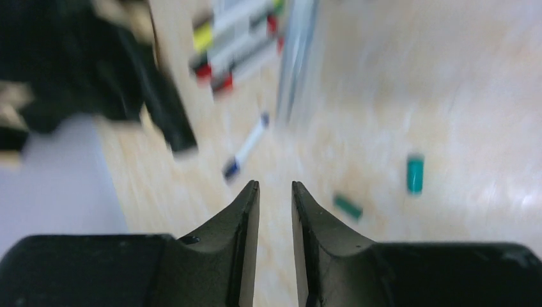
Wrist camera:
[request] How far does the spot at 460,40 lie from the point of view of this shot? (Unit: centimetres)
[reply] 19.6cm
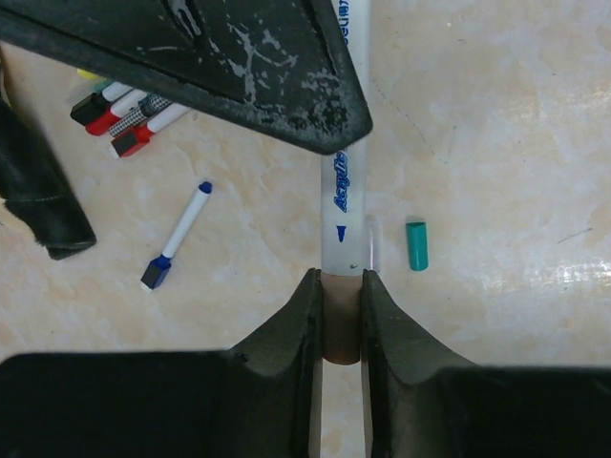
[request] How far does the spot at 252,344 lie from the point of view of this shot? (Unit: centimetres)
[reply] 8.3cm
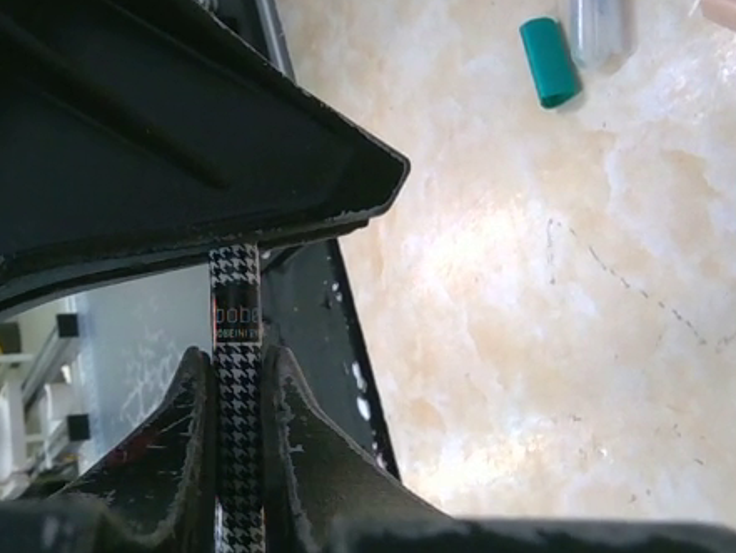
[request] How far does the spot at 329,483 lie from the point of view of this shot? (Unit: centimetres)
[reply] 8.0cm
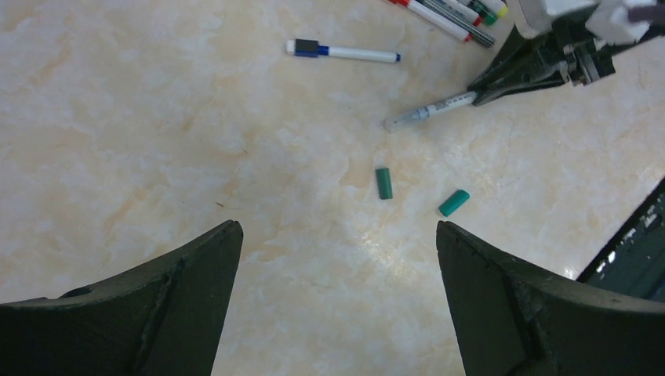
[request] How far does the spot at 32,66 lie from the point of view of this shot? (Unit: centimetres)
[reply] 30.7cm
